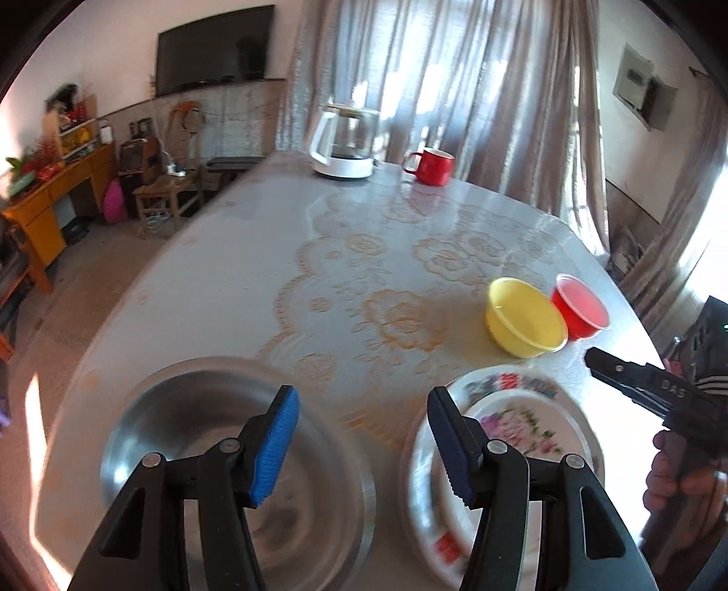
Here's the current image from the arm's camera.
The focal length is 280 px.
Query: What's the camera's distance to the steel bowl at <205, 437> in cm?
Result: 17.1
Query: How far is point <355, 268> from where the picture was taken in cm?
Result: 34.3
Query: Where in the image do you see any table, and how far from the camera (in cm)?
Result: <228, 282>, 29.2 centimeters
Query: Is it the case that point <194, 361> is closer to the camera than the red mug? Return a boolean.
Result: true
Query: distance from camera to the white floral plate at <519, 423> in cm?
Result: 20.3
